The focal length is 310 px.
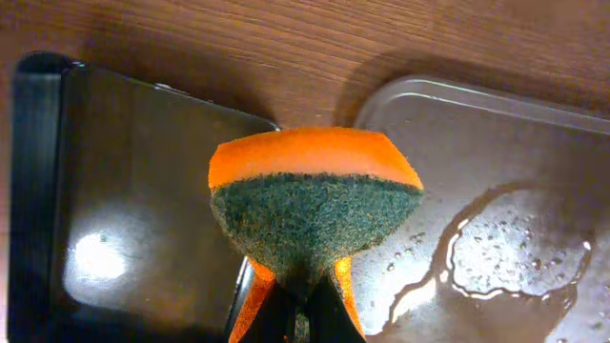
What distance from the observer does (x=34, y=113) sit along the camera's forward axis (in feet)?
0.718

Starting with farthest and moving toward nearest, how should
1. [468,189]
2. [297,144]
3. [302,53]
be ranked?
1. [468,189]
2. [302,53]
3. [297,144]

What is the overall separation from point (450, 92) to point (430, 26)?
0.054 meters

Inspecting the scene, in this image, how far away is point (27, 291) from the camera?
0.864 feet

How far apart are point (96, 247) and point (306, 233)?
0.939 ft

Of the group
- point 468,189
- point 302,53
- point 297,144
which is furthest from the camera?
point 468,189

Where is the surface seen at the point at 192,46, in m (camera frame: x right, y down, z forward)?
(-0.087, -0.095, 0.233)

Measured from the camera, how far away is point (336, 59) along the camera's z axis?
0.787ft

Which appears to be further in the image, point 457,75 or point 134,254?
point 134,254

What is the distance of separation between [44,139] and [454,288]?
1.270ft

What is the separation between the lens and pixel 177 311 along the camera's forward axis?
0.309 m

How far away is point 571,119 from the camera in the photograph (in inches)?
10.31

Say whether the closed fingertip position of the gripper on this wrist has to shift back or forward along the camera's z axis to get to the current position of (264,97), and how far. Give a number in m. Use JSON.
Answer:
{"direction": "forward", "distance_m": 0.152}

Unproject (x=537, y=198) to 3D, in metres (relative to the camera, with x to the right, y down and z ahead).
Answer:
(0.214, 0.025, 0.285)

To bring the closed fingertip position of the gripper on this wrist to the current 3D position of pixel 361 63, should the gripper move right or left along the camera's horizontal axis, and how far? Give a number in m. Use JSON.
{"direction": "right", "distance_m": 0.044}

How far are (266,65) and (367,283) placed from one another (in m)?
0.225

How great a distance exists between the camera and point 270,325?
0.061 metres

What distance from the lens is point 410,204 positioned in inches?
3.20

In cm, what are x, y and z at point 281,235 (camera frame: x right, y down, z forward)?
(-0.6, 1.6, 7.7)

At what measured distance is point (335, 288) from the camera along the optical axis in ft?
0.259

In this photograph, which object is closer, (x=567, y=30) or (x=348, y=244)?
(x=348, y=244)

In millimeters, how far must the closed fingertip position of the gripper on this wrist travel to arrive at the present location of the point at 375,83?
192

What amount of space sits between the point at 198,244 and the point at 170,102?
129 millimetres

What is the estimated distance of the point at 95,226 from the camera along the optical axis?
0.901 ft

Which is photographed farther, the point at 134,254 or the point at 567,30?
the point at 134,254

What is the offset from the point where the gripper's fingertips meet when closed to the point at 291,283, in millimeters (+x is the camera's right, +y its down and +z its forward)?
(-3, -5, -15)

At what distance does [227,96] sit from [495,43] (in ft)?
0.707
